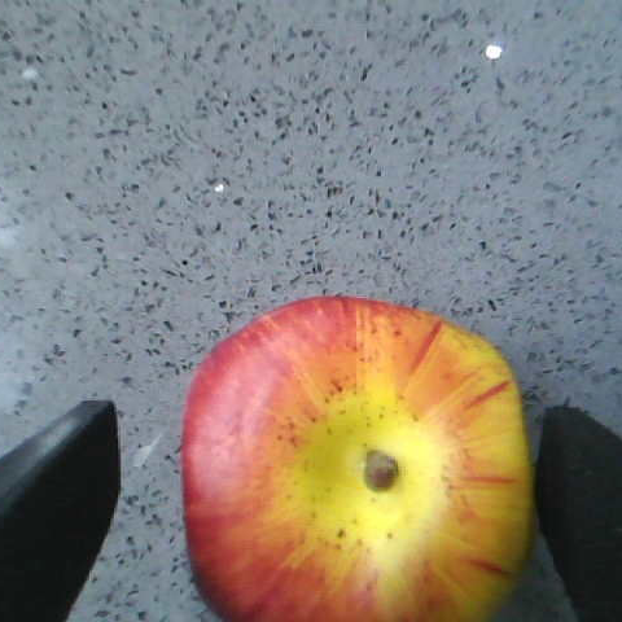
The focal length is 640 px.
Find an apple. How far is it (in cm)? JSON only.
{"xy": [357, 463], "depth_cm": 10.7}
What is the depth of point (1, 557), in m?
0.08
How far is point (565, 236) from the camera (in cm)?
18.3
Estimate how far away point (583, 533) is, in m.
0.09
